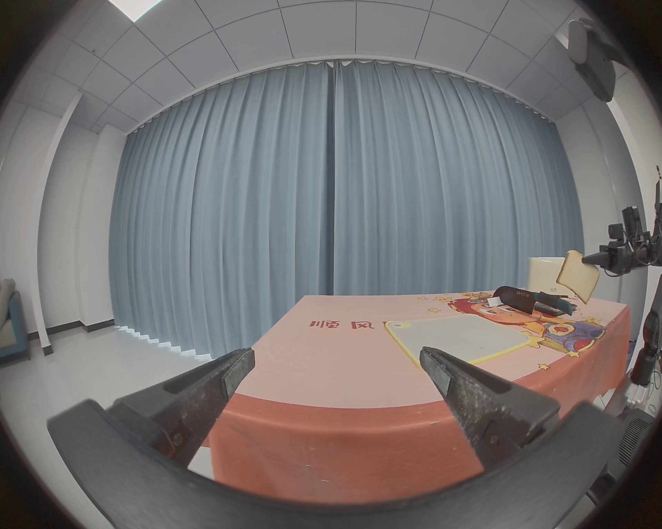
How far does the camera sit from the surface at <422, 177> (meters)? 1.1
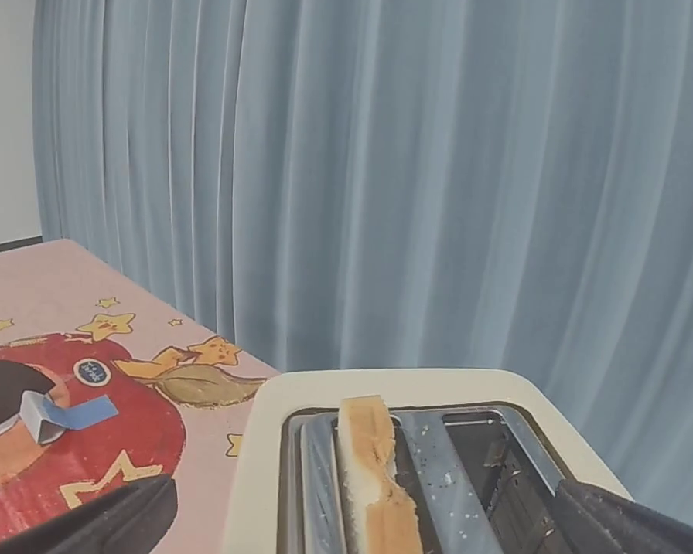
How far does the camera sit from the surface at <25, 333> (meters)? 0.5
